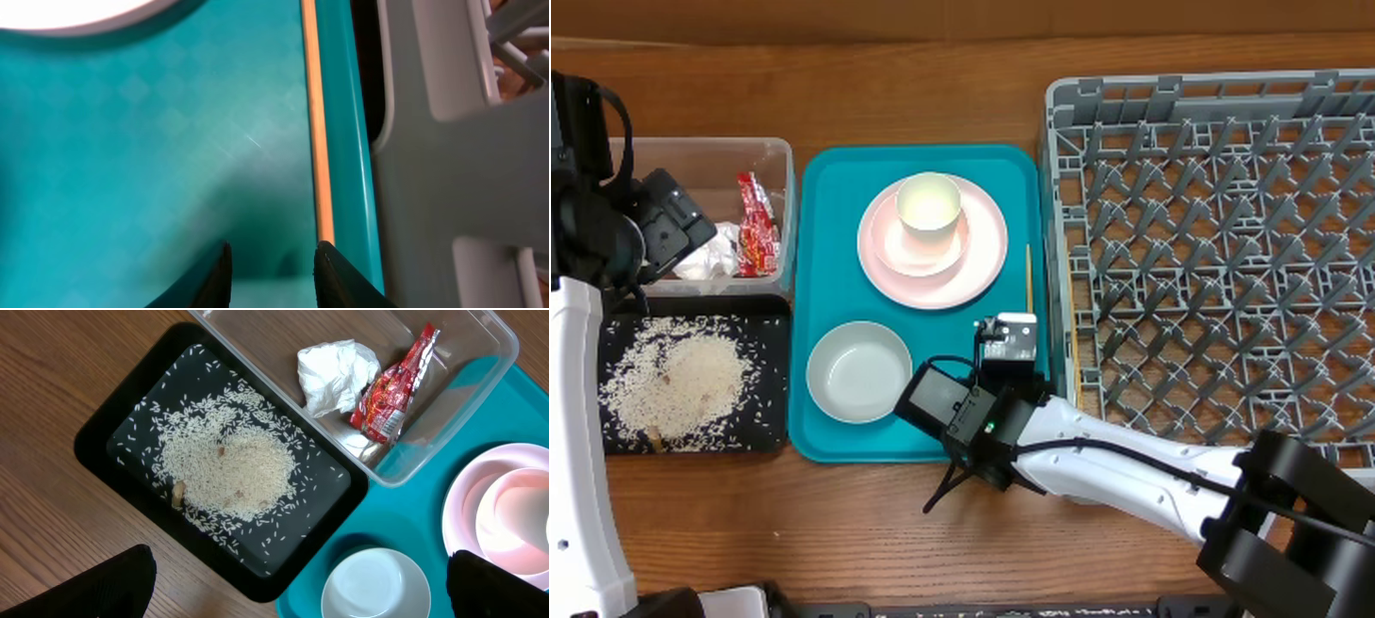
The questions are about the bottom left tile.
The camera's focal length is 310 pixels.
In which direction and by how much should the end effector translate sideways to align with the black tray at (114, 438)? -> Best guess: 21.7 cm left.
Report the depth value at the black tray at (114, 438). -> It's roughly 34.8 cm from the lens.
